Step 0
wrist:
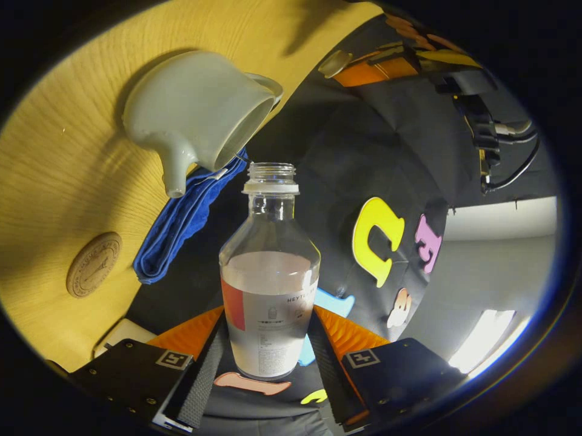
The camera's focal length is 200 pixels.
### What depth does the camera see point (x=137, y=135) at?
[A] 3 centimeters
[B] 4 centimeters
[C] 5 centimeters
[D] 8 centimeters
D

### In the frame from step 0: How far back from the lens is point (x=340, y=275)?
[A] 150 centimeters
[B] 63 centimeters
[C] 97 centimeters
B

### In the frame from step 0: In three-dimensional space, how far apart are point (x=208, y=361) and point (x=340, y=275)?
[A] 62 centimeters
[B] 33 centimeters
A

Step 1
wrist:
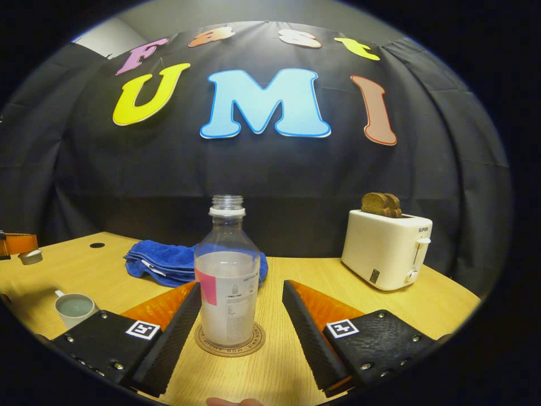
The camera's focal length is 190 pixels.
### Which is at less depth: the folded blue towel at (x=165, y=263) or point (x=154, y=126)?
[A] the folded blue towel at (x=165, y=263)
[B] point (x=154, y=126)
A

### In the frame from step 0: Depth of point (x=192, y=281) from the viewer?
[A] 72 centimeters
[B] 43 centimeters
B

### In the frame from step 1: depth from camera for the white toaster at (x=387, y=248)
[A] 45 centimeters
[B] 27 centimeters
B

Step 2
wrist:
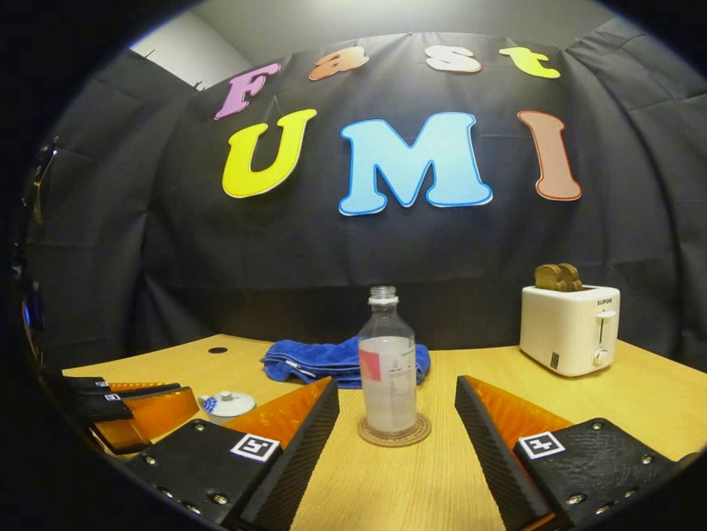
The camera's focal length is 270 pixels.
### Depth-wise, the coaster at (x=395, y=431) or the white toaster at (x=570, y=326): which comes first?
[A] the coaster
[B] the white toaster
A

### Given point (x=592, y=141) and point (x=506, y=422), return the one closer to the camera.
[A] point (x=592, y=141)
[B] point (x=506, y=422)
B

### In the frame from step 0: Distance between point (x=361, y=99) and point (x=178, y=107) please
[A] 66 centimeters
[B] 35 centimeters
A

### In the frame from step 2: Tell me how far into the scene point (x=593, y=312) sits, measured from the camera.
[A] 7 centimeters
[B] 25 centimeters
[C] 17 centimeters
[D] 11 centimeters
B

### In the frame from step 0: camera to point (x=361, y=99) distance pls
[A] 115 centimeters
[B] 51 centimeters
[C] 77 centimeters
B

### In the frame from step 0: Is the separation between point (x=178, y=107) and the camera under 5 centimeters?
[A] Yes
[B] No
B

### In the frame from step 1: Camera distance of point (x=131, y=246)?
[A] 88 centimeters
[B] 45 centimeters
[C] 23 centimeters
B

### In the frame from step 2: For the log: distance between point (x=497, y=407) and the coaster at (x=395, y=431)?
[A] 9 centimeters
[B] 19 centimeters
B

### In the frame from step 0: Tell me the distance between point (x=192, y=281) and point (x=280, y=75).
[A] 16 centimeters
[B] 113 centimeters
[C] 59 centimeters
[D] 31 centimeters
C

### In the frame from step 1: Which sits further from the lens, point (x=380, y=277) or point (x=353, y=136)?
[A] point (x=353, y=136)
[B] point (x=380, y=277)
A

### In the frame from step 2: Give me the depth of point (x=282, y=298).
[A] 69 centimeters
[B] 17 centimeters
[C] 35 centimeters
A

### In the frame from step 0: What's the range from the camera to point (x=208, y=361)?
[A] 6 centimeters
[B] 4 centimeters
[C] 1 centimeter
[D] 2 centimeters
A

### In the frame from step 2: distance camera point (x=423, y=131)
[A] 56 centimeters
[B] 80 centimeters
A

